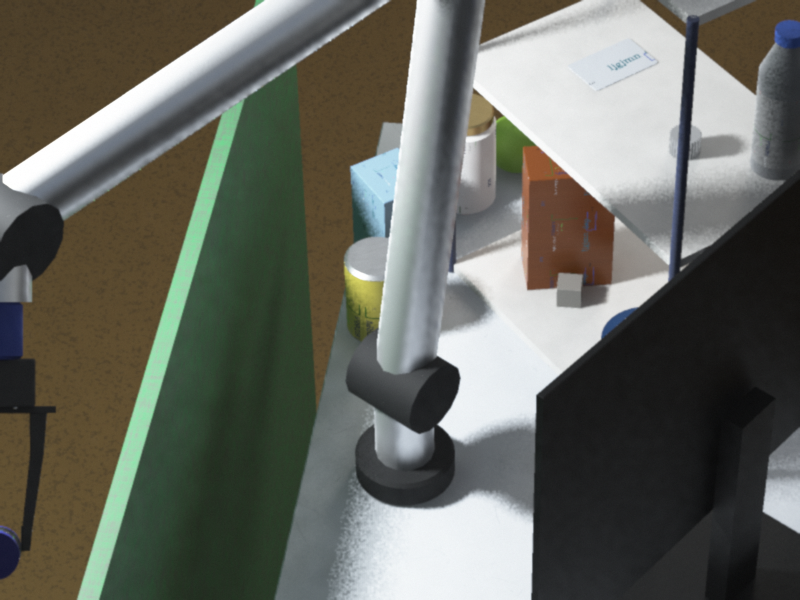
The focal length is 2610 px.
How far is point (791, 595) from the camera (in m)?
2.72
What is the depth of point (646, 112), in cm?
281.1
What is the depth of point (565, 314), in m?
3.03
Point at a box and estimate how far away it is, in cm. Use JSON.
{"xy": [562, 226], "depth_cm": 299.4}
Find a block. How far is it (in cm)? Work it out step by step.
Location: (569, 290)
Edges: (568, 306), (570, 274)
Span in the image = √((570 - 568)² + (306 - 274)²) = 32 px
Physical span ≈ 3.7 cm
Depth = focal length · physical span / span in the image = 2610 · 3.7 / 32 = 301.8 cm
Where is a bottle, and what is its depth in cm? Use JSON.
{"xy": [778, 107], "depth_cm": 265.9}
